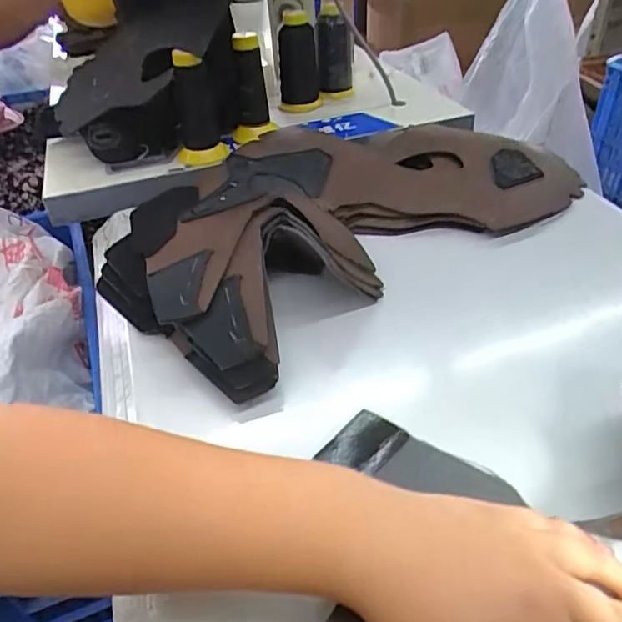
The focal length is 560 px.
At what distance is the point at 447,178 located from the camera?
0.569m

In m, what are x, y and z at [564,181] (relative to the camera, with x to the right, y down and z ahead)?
(0.266, -0.136, 0.584)

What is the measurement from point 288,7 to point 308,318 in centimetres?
55.7

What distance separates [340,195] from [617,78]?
887 millimetres

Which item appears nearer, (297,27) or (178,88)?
(178,88)

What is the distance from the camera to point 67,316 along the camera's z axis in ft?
2.211

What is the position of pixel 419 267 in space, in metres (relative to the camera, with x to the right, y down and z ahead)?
(0.102, -0.041, 0.520)

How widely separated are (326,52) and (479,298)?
488 mm

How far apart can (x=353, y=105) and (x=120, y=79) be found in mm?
322

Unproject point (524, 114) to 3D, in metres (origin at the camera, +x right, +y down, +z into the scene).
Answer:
(0.325, -0.299, 0.849)

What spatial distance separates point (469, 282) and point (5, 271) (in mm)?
592

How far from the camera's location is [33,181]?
0.965 metres

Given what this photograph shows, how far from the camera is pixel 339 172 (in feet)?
1.894

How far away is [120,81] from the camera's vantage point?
62.8 cm

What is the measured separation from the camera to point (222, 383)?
39.2cm

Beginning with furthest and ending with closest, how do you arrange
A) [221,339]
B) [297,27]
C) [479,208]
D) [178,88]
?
[297,27], [178,88], [479,208], [221,339]

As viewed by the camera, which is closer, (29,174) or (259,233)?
(259,233)

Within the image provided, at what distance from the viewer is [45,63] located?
4.286 ft

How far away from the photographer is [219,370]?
389mm

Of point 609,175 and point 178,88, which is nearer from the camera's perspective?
point 178,88

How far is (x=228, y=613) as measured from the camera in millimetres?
293

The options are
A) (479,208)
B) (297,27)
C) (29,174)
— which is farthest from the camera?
(29,174)

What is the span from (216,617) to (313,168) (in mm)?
416
